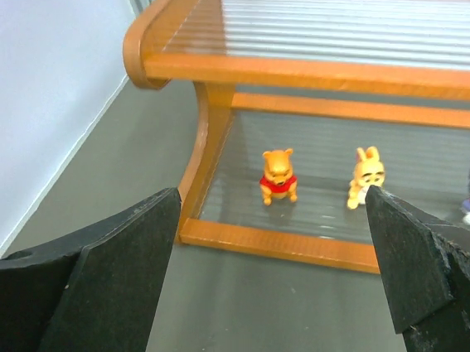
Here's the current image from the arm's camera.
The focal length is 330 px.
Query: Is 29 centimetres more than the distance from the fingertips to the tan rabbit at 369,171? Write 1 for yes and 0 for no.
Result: 1
